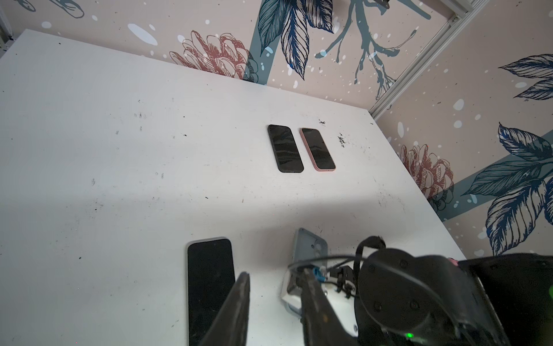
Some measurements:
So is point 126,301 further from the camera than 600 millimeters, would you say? no
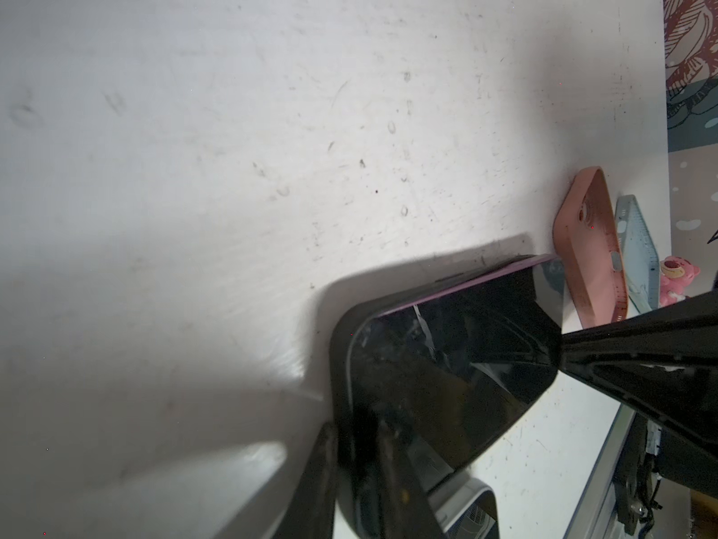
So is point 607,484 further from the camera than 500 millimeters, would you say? no
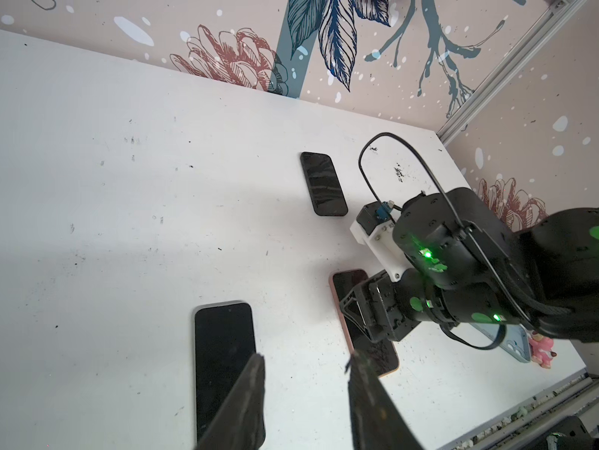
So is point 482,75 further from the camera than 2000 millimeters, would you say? no
